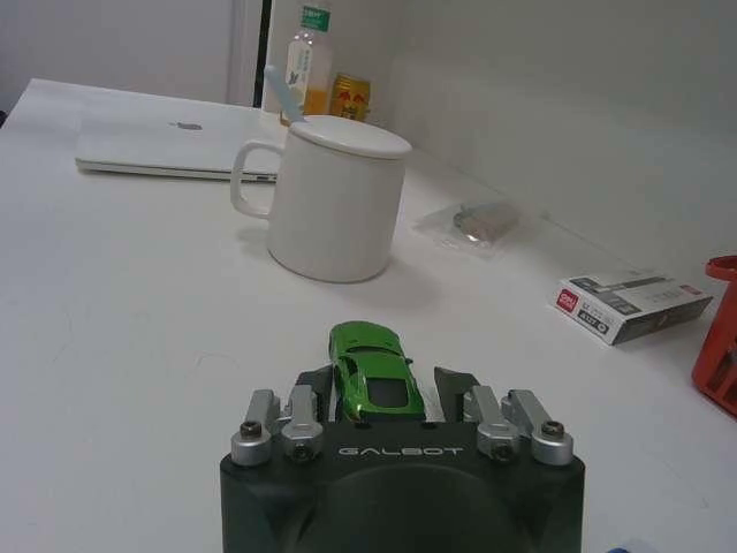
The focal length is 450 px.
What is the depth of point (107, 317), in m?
0.233
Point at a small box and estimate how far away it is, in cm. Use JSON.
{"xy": [629, 305], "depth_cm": 32.7}
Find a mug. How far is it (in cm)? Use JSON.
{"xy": [340, 202], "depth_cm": 28.6}
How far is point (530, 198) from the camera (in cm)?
58.7
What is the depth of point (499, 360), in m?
0.274
